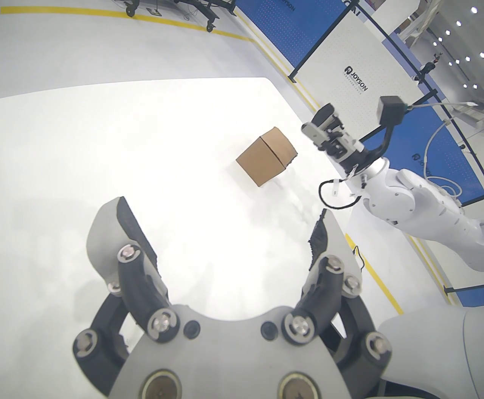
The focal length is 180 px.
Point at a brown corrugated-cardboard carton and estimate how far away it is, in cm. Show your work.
Position in the image: (267, 157)
Edges: (248, 174), (287, 139)
Span in the image = sqrt((287 - 248)**2 + (174 - 139)**2) = 52 px
Real span ~ 11.4 cm
Depth = focal length * real span / span in the image = 180 * 11.4 / 52 = 39.5 cm
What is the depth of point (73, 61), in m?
0.960
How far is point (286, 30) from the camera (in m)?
2.509
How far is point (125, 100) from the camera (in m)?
0.306
